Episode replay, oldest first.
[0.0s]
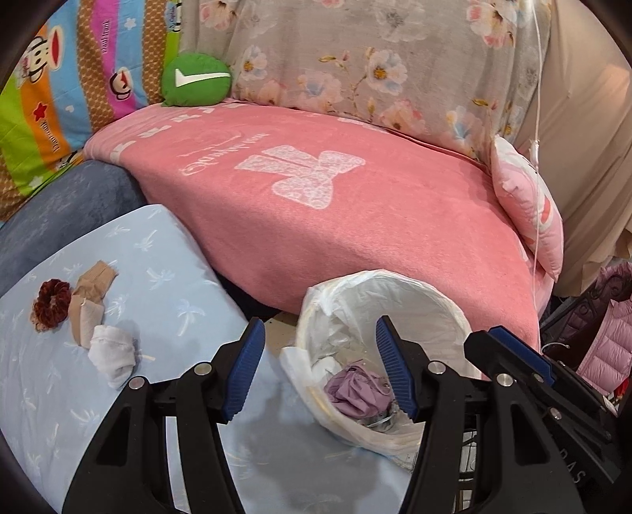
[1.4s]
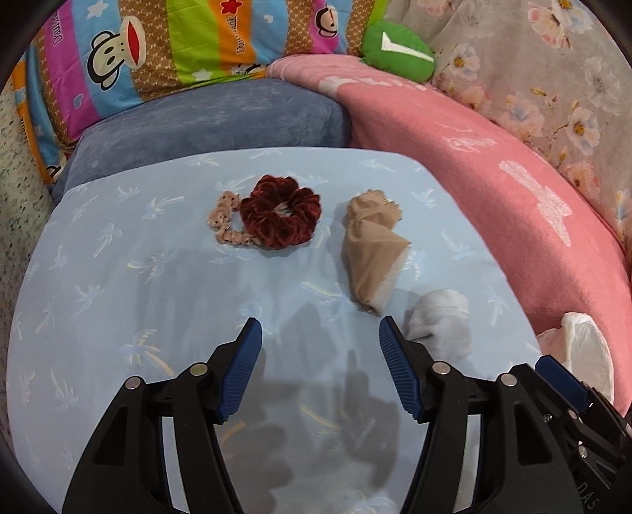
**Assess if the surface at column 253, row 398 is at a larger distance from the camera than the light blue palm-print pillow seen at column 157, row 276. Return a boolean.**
false

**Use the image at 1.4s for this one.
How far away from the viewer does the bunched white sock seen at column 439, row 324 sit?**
14.7 centimetres

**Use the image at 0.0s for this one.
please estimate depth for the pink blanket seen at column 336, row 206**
40.6 centimetres

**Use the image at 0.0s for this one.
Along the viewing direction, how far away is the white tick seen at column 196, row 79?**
77.3 centimetres

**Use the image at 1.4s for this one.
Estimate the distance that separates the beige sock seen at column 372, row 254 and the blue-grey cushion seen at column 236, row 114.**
47.2 centimetres

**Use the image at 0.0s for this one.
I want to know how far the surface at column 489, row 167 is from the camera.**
72.1 centimetres

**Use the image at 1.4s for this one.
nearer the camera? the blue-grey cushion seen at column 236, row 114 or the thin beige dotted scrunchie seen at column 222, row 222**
the thin beige dotted scrunchie

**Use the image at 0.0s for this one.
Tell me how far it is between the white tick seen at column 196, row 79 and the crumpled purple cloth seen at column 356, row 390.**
128.0 centimetres

